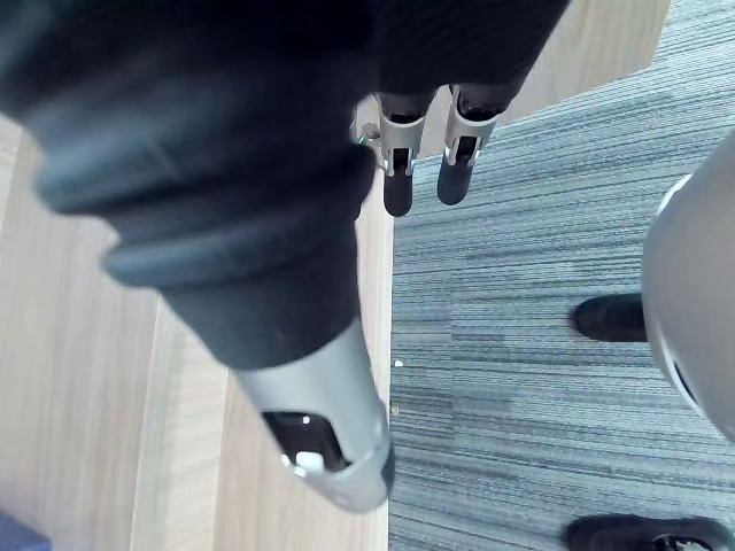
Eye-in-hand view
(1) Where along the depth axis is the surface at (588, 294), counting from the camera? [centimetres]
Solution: Roughly 52.2 centimetres
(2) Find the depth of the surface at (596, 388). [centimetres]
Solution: Roughly 50.1 centimetres
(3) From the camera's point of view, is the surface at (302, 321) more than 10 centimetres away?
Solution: No
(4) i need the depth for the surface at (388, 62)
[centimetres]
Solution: Roughly 6.8 centimetres
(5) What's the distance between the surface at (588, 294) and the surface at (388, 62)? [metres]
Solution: Roughly 0.571 metres
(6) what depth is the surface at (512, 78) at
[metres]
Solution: Roughly 0.088 metres
